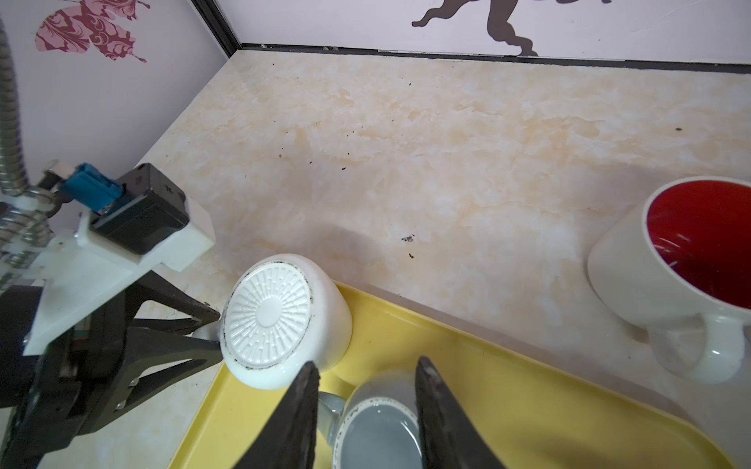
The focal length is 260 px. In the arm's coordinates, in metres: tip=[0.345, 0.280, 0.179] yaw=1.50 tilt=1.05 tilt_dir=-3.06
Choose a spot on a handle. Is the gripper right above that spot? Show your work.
Handle: at (327, 407)
Where the gripper would land: (396, 386)
Error right in the picture ≈ -0.052 m
Error up in the picture ≈ -0.010 m
Picture right, in the arm's axes = (cos(yaw), sin(yaw)) = (cos(1.50), sin(1.50)) = (0.071, 0.997)
Picture up, in the arm's axes = (-sin(yaw), cos(yaw)) = (-0.997, 0.071)
Move = error right * picture right + error up * picture up = -0.052 * (0.071, 0.997) + (-0.010) * (-0.997, 0.071) = (0.006, -0.053) m
New position = tip + move = (0.345, 0.280) + (0.006, -0.053) = (0.351, 0.227) m
Length of the move = sqrt(0.006^2 + (-0.053)^2) = 0.053 m
Lined up (within 0.02 m)? 0.053 >= 0.02, so no
